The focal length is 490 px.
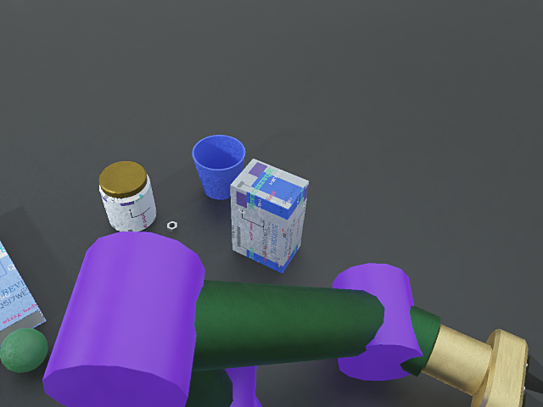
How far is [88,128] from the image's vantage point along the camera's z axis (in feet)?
3.257

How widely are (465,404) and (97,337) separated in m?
0.521

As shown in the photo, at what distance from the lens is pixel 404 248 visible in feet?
2.672

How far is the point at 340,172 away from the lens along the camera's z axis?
36.74 inches

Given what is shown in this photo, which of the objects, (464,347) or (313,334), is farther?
(464,347)

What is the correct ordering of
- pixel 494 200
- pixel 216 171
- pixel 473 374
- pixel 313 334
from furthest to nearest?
pixel 494 200
pixel 216 171
pixel 473 374
pixel 313 334

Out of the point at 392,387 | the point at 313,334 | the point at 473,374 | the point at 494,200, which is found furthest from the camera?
the point at 494,200

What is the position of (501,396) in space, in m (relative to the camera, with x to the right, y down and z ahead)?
(0.250, 0.210, 0.528)

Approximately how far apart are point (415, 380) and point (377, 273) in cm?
17.2

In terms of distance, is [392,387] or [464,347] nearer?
[464,347]

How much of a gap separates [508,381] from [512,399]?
2.2 centimetres

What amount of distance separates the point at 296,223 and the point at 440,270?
10.12 inches

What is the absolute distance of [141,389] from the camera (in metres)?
0.344

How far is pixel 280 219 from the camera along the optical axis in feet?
2.232

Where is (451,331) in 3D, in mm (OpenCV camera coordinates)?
(218, 155, 587)

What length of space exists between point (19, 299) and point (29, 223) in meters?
0.178

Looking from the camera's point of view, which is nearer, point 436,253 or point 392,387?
point 392,387

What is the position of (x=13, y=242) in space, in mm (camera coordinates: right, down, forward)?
(-422, 64, 793)

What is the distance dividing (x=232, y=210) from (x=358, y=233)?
237 millimetres

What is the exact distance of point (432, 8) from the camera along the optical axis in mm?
1412

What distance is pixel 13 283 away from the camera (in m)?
0.702

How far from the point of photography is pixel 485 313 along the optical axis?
29.03 inches

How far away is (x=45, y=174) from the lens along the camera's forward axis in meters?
0.900
